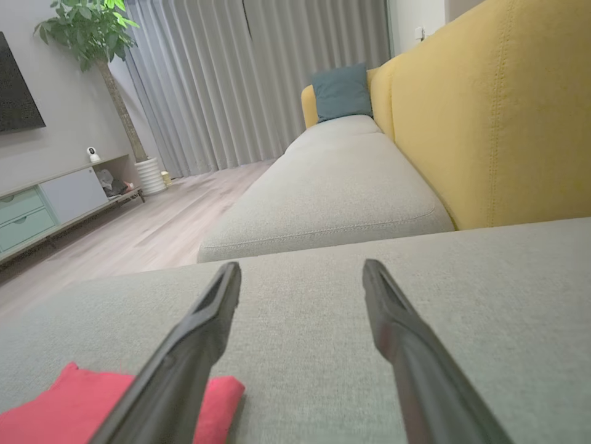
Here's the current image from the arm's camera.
Given the tall potted plant seen at (88, 24) and the grey sofa seen at (333, 185), return the one farther from the camera.
the tall potted plant
Would the low cabinet seen at (14, 213) be more than 82 centimetres from the camera in this shot? True or false?
true
i need the depth for the teal cushion seen at (342, 92)
Use centimetres.
261 centimetres
Is the spot at (188, 351) less than 9 centimetres from the camera? True or false?
true
